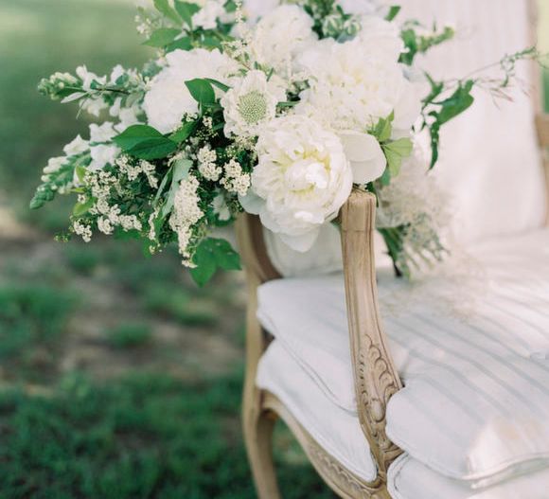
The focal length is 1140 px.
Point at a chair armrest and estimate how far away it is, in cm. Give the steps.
Pixel: (366, 327)
Edges: (355, 190), (383, 477)
Span in pixels = √((383 − 355)² + (477 − 190)²) = 288 px
True span ≈ 30.5 cm
Depth = focal length × true span ÷ span in pixels = 1140 × 30.5 ÷ 288 = 120.7 cm
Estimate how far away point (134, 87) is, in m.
1.278
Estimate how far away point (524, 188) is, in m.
1.727
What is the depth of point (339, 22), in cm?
133.3
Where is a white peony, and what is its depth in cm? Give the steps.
Pixel: (298, 179)
Edges: (293, 248), (303, 116)
Span in pixels = √((303 − 293)² + (248 − 116)²) = 132 px
True span ≈ 13.3 cm
Depth = focal length × true span ÷ span in pixels = 1140 × 13.3 ÷ 132 = 114.9 cm
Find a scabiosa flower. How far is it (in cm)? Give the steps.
Pixel: (251, 103)
Edges: (225, 133), (272, 79)
Span in pixels = √((272 − 225)² + (133 − 79)²) = 72 px
True span ≈ 7.3 cm
Depth = focal length × true span ÷ span in pixels = 1140 × 7.3 ÷ 72 = 115.6 cm
